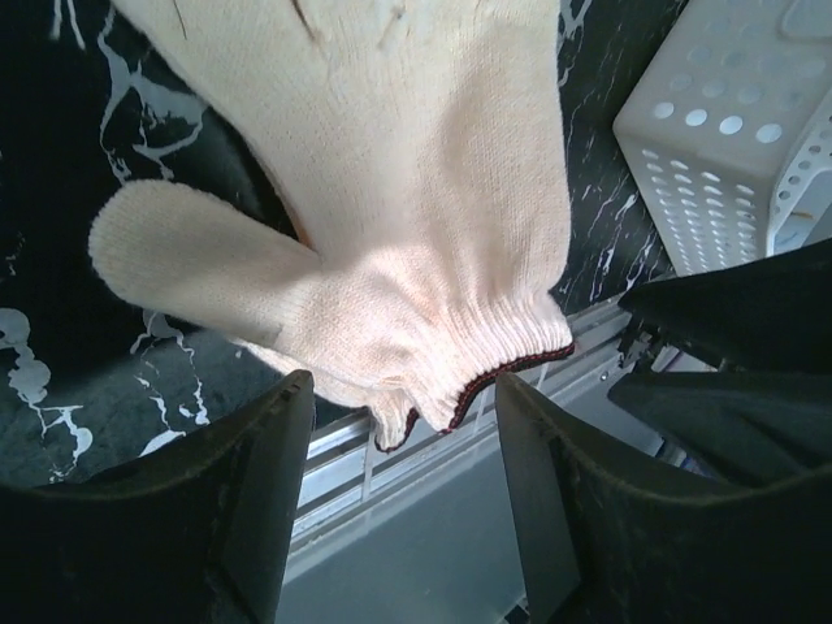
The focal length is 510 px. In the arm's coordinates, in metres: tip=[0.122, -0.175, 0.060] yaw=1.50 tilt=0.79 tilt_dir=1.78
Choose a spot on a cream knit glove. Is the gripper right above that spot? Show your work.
Cream knit glove: at (399, 122)
Going straight down, the gripper lands at: (347, 338)
Error right in the image ≈ 0.031 m
Error up in the image ≈ 0.059 m
Image right, in the arm's axes = (cos(yaw), sin(yaw)) = (cos(1.50), sin(1.50)) = (0.071, 0.997)
Image up, in the arm's axes = (-sin(yaw), cos(yaw)) = (-0.997, 0.071)
Move = error right * image right + error up * image up = 0.031 * (0.071, 0.997) + 0.059 * (-0.997, 0.071) = (-0.057, 0.035) m
New position = tip + move = (0.122, -0.175) + (-0.057, 0.035) = (0.065, -0.140) m
Length of the move = sqrt((-0.057)^2 + 0.035^2) = 0.067 m
Lined up (within 0.02 m)? 0.067 >= 0.02, so no
